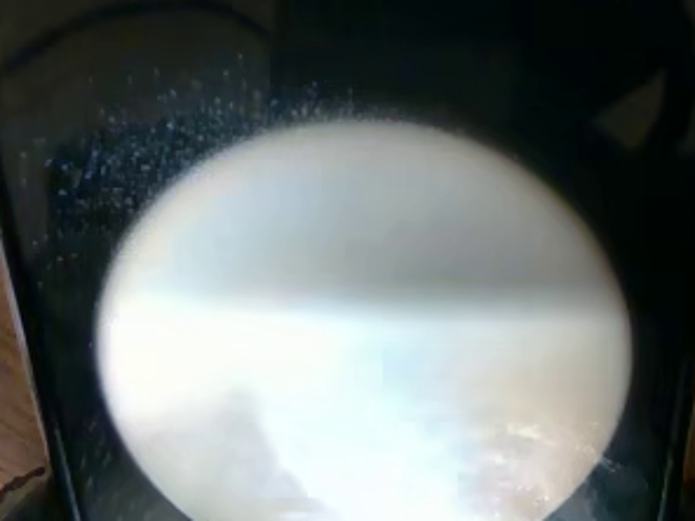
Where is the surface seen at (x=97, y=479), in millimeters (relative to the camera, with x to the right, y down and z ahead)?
(-29, 25, 89)

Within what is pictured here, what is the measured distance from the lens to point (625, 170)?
7.2cm

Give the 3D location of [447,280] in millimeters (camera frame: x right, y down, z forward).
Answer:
(10, 2, 77)

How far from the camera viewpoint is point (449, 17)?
0.067 m

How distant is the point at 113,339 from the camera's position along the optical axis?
0.268 ft

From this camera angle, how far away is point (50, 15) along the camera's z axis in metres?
0.070

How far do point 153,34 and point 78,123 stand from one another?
1.2cm

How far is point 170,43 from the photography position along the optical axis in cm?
7.0

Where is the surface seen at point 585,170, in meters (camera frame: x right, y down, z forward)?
(0.023, -0.009, 0.072)

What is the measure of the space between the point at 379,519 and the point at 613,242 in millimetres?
42

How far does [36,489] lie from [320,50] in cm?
5.8

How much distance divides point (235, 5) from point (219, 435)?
1.79 inches

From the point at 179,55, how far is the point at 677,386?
2.42 inches

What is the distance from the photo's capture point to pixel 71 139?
0.074 m

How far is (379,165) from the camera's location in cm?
7.3

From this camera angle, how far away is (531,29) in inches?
2.64

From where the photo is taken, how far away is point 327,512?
0.089 meters
